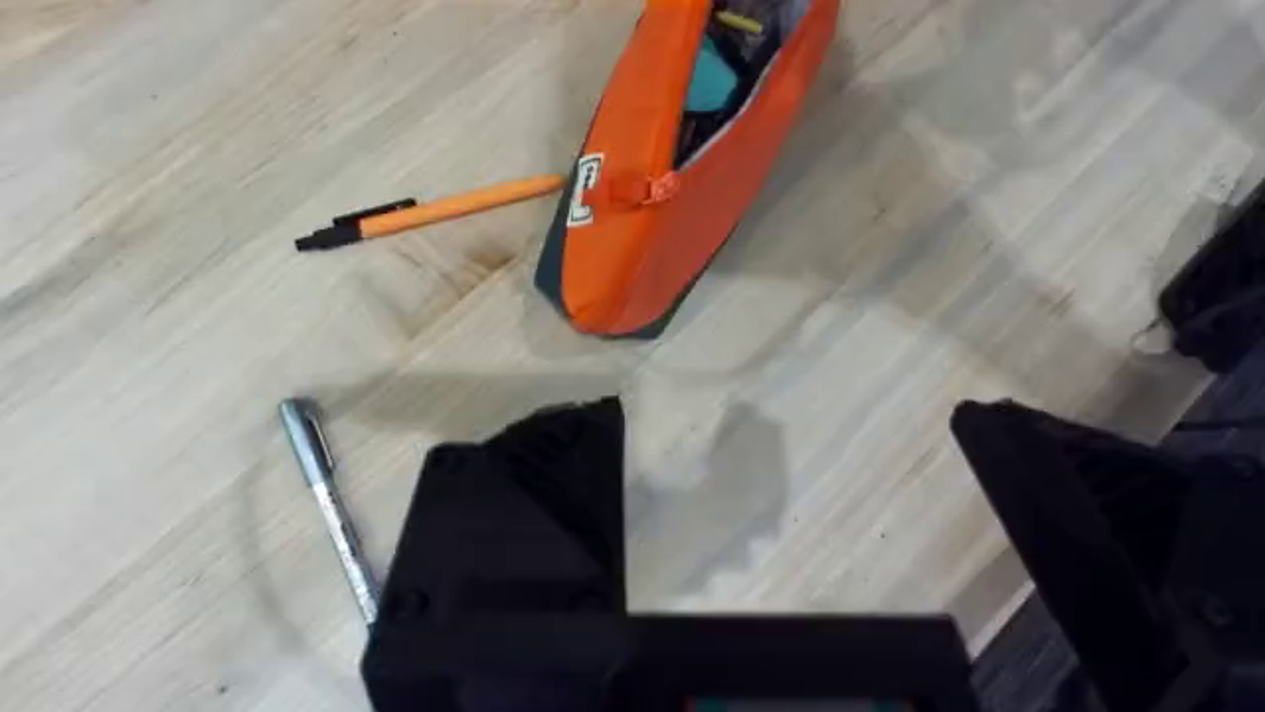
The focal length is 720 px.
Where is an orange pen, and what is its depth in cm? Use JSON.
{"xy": [398, 216], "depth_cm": 38.1}
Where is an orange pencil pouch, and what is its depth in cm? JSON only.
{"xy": [674, 165], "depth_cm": 34.5}
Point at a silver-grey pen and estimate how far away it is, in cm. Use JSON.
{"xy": [301, 418], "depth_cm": 36.1}
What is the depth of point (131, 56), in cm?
36.8
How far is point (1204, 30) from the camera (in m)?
0.518
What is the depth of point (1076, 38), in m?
0.494
